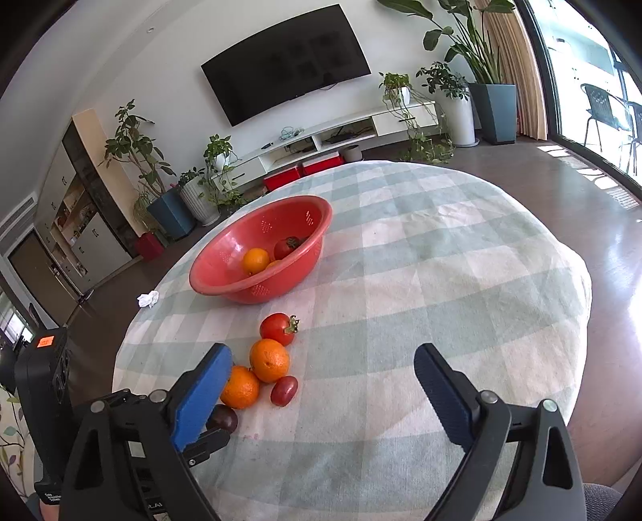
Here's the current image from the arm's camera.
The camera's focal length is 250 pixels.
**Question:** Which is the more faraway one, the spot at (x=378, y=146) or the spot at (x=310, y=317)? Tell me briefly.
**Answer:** The spot at (x=378, y=146).

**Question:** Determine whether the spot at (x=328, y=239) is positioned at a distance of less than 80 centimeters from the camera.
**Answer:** yes

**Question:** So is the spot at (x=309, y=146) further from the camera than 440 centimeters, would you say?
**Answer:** no

